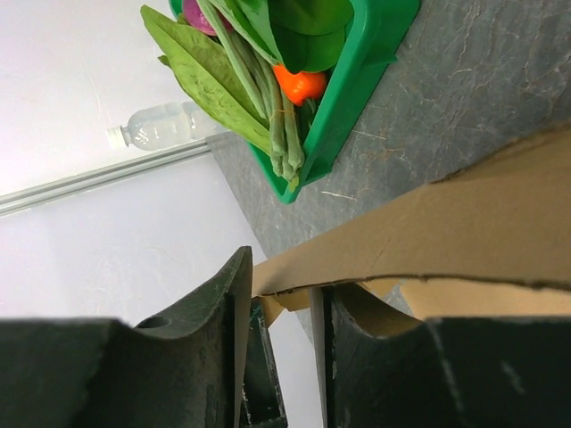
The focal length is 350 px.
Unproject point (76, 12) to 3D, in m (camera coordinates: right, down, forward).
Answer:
(-0.300, -0.291, 0.498)

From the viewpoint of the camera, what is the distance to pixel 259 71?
37.7 centimetres

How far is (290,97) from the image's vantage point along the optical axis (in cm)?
34.1

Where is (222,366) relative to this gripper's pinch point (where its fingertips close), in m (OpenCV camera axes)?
(-0.014, 0.023, -0.056)

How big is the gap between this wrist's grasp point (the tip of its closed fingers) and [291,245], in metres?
0.445

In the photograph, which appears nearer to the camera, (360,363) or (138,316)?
(360,363)

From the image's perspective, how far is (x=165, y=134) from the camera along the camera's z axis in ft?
1.704

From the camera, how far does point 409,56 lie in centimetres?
25.6

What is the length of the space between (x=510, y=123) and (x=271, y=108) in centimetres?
21.7

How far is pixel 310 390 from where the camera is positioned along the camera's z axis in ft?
2.335

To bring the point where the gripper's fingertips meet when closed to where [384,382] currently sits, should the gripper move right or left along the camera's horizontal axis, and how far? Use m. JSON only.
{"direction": "right", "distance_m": 0.018}

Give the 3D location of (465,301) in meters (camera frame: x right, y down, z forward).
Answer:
(0.148, 0.071, 0.283)

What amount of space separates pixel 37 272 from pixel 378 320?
823mm

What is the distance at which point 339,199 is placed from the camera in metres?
0.409

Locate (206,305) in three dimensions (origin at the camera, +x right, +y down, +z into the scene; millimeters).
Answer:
(-20, 23, 89)

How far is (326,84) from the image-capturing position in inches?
12.94

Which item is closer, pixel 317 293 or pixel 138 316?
pixel 317 293

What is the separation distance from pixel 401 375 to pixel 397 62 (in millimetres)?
266

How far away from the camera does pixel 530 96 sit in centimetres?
19.4

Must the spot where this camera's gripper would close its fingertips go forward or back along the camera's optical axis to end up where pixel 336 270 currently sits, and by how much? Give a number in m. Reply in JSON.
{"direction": "back", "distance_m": 0.037}

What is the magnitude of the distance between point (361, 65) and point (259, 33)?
101mm

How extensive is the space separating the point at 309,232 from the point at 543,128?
0.346 m

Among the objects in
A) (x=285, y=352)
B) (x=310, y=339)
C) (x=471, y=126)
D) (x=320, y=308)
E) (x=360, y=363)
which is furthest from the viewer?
(x=285, y=352)

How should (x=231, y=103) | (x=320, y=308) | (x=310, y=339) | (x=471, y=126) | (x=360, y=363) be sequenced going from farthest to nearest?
(x=310, y=339) > (x=231, y=103) > (x=471, y=126) > (x=320, y=308) > (x=360, y=363)

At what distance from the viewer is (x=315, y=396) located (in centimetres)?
70.8

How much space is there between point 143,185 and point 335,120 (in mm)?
656
